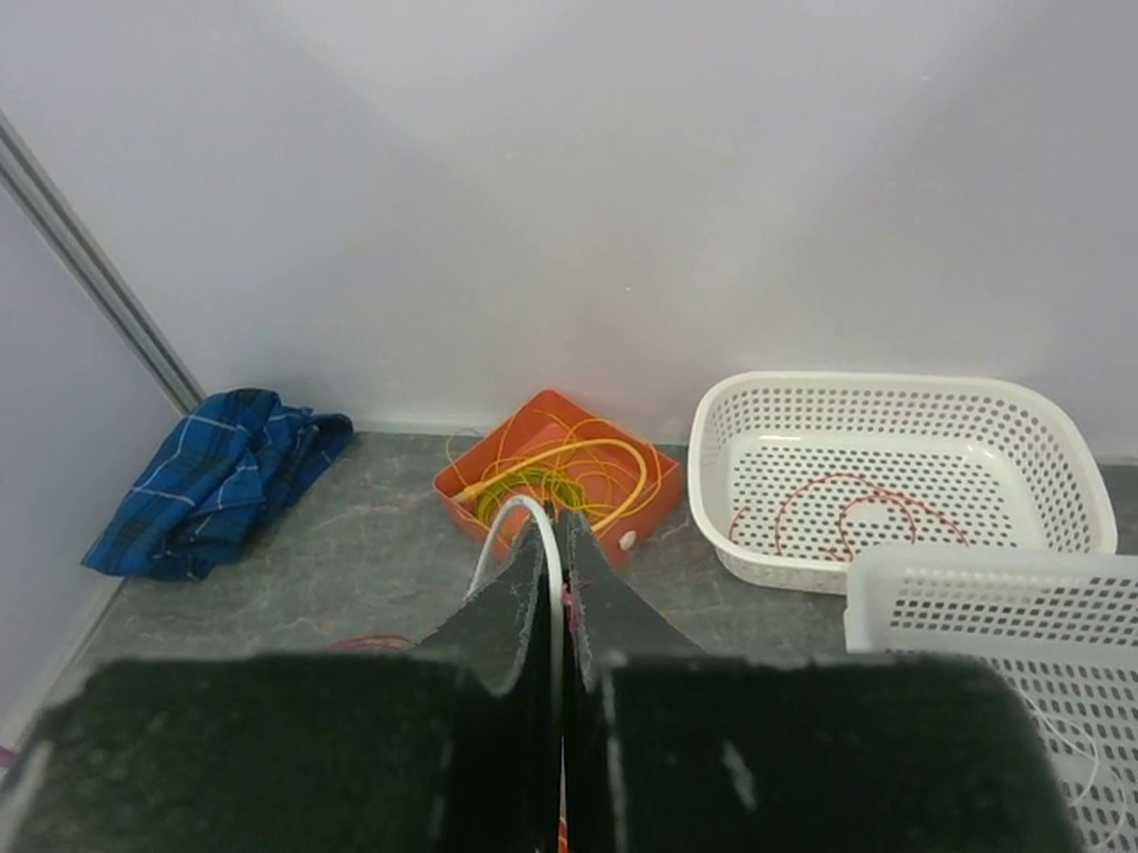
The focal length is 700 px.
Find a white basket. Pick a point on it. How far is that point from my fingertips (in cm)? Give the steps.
Where the fingertips would meet: at (556, 524), depth: about 14.9 cm
White basket: at (747, 400), depth: about 76.2 cm
Ahead = object depth - fingertip depth = 76.2 - 14.9 = 61.3 cm
Right of the fingertips: about 20.1 cm
Down from the fingertips: about -5.0 cm
Distance = sqrt(ahead^2 + right^2 + down^2) = sqrt(61.3^2 + 20.1^2 + (-5.0)^2) = 64.7 cm
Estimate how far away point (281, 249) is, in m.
0.741
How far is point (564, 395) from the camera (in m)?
0.832
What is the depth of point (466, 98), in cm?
58.6
